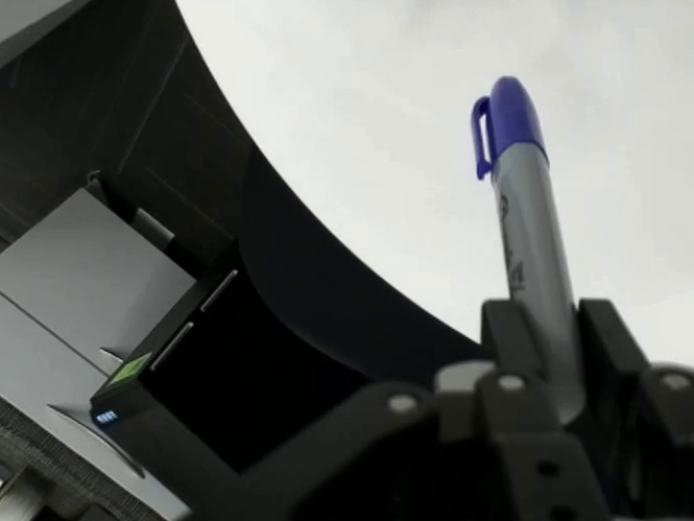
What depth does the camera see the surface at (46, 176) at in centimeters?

around 214 cm

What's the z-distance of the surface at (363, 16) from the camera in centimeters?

around 40 cm

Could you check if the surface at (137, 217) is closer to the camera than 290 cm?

yes

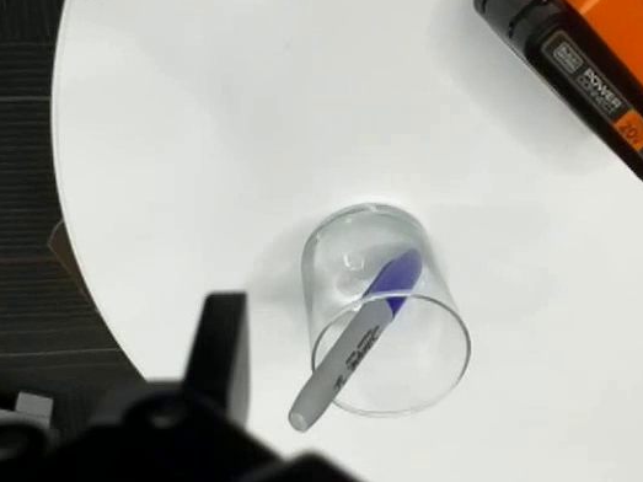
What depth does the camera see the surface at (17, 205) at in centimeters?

around 125 cm

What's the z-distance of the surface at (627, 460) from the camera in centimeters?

around 66 cm

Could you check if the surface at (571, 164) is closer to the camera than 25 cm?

no

